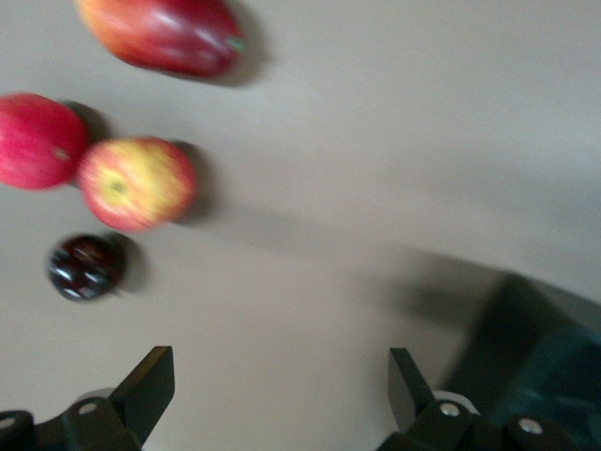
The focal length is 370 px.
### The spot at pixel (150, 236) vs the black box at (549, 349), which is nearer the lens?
The black box at (549, 349).

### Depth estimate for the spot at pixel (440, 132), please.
0.26 metres.

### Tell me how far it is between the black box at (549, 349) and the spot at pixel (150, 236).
0.31 metres.

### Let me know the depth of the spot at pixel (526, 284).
0.25 metres.

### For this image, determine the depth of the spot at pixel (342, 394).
0.33 metres.

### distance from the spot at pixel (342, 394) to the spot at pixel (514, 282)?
0.18 metres.

